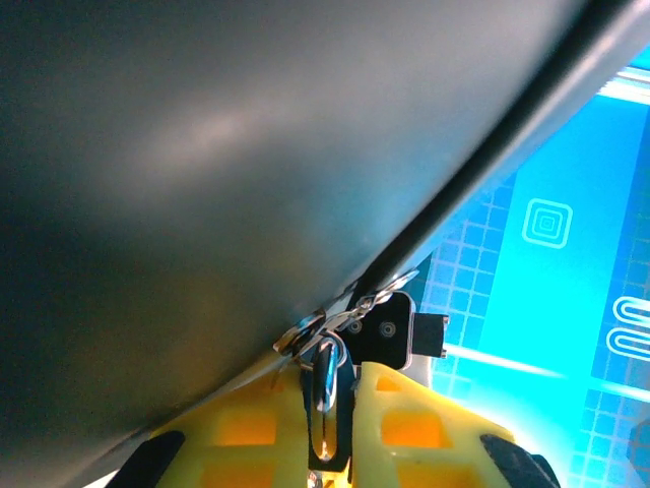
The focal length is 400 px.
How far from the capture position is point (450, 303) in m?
0.671

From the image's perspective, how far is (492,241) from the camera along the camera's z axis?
2.206 ft

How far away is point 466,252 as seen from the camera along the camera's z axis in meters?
0.673

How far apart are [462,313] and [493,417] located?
0.593ft

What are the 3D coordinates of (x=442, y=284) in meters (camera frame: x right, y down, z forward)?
(0.200, 0.069, 0.672)

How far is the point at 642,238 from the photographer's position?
2.184 ft

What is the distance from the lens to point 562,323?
66.4 cm

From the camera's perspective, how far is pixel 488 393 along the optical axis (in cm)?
66.2

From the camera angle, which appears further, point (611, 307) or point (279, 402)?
point (611, 307)

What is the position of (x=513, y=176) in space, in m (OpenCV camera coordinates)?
(0.322, -0.115, 0.673)

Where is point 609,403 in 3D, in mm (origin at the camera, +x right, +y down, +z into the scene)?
(476, 266, 653)

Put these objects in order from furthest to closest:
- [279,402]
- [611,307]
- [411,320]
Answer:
[611,307]
[411,320]
[279,402]

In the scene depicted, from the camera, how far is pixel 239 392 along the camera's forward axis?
7.5 centimetres

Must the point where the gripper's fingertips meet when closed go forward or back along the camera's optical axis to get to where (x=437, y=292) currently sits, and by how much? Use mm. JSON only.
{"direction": "forward", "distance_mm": 579}

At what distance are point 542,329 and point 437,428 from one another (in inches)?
27.65

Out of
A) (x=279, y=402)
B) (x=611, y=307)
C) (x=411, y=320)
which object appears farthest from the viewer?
(x=611, y=307)

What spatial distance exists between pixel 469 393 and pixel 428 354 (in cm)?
52.5

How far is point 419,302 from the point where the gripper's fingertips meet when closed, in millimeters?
604

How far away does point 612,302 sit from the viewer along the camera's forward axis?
66.3cm

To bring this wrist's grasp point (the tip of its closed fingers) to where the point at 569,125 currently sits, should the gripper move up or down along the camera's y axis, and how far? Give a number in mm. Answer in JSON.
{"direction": "up", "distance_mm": 236}

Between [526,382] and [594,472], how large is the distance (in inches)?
6.98

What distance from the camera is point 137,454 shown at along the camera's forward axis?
56mm

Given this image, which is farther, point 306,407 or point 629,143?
point 629,143

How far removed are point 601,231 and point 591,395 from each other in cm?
27.8

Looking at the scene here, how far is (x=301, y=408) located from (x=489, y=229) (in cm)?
66.9

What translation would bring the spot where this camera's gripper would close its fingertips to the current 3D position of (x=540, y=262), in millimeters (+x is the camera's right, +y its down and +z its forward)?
(367, -1, 576)

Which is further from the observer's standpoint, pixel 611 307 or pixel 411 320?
pixel 611 307
